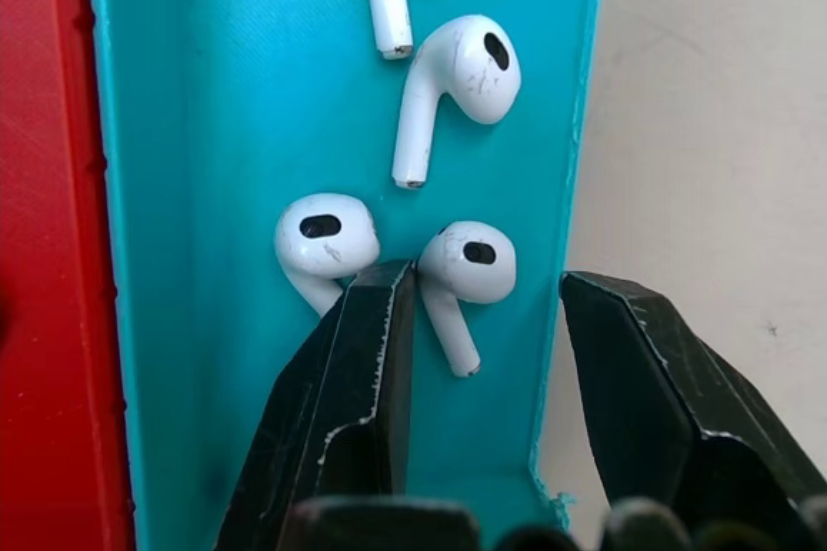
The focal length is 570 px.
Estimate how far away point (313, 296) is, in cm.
9.5
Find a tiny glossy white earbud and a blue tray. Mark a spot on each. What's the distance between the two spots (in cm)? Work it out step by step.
Tiny glossy white earbud: pixel (324, 240), depth ≈ 8.8 cm
Blue tray: pixel (252, 94), depth ≈ 9.4 cm
Gap across the image ≈ 2.8 cm
Depth gap = 9.4 − 8.8 = 0.6 cm
Distance = √(gap across the image² + depth gap²) = √(2.8² + 0.6²) = 2.9 cm
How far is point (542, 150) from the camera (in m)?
0.099
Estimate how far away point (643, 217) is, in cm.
10.9
